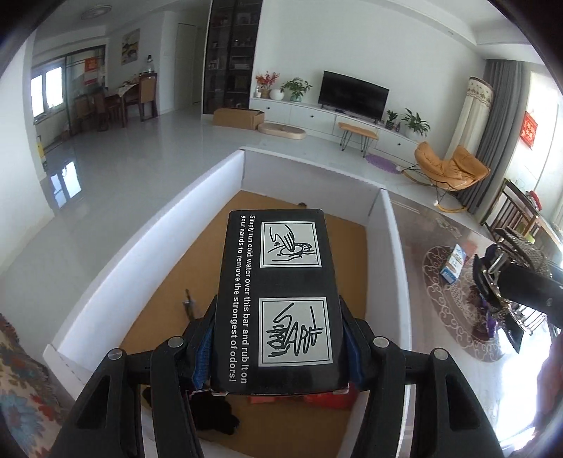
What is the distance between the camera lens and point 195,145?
6.854 feet

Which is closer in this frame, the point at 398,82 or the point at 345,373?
the point at 345,373

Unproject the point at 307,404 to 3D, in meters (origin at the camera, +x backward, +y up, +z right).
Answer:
(-0.198, -0.184, 0.036)

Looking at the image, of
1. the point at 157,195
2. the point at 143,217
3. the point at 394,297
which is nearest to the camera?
the point at 394,297

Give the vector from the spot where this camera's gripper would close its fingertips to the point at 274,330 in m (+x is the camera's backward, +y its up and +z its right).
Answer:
(0.042, -0.002, 0.000)

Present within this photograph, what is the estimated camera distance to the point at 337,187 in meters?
0.41

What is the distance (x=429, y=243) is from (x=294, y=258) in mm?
501

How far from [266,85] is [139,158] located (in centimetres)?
193.0

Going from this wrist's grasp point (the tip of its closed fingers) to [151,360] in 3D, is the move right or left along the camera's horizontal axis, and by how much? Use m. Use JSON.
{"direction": "left", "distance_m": 0.045}

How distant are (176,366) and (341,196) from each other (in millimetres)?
418

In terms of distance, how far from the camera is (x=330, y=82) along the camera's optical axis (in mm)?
2160

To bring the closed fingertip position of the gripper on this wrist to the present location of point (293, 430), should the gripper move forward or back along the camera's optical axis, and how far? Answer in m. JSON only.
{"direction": "forward", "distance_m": 0.044}

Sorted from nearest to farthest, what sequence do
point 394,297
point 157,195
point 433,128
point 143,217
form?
point 394,297 < point 143,217 < point 157,195 < point 433,128

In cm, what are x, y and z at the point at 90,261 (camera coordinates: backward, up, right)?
(-94.2, -9.9, -111.2)

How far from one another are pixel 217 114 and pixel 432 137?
9.643 feet

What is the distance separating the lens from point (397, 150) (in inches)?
91.04

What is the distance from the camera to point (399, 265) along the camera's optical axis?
0.779 feet

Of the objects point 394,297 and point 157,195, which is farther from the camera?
point 157,195

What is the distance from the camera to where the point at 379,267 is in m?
0.29

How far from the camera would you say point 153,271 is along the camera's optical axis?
10.29 inches

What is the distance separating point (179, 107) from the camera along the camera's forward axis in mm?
3468

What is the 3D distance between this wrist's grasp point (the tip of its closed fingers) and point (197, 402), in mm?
170

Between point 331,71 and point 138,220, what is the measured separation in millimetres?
2774

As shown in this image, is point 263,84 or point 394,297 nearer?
point 394,297

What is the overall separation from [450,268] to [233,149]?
213.2 cm

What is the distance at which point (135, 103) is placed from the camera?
2620mm

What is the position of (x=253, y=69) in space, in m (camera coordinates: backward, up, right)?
(-2.212, 2.367, -0.308)
